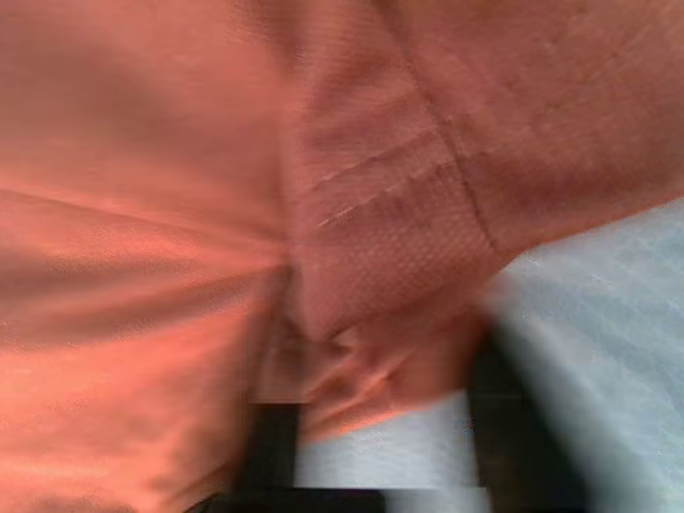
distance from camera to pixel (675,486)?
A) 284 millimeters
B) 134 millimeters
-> B)
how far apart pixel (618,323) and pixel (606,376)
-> 17 millimeters
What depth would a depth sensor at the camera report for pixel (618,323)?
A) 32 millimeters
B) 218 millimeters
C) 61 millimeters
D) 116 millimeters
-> D)
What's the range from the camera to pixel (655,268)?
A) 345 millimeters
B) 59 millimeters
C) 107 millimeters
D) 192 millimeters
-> C)
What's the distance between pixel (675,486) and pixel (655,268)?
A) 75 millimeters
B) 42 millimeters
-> A)
